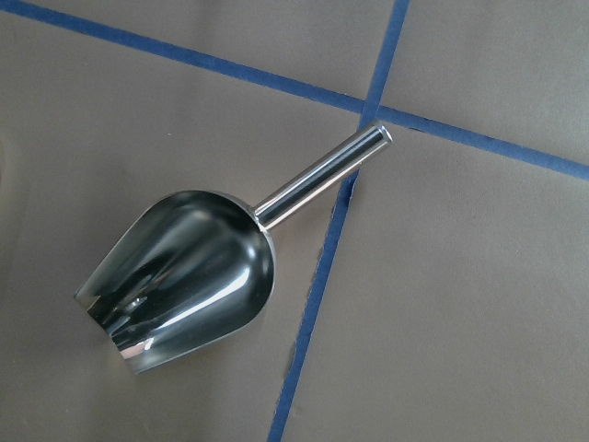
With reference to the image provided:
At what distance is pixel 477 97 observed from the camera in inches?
12.00

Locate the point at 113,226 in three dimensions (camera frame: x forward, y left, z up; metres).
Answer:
(0.307, 0.131, -0.005)

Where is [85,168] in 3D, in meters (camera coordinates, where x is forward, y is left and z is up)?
(0.303, 0.150, 0.036)

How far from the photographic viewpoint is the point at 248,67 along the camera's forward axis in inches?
11.86

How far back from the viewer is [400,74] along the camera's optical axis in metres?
0.303

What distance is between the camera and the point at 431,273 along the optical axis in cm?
31.1

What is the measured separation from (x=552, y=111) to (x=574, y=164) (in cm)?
4.2

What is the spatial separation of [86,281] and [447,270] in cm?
25.5

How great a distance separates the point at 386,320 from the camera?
0.313 meters

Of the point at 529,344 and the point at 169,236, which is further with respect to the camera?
the point at 529,344

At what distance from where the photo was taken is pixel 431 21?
30.2 centimetres

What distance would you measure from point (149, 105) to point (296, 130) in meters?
0.106

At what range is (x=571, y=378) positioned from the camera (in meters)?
0.318

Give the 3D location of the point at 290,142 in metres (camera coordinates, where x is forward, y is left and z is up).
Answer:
(0.304, 0.004, 0.055)

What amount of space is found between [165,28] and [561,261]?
33.2 cm

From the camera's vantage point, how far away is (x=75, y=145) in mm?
302

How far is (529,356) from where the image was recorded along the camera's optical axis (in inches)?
12.45

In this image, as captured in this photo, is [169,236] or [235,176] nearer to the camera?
[169,236]

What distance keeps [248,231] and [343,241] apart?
0.076 metres

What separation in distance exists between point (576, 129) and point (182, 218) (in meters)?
0.285
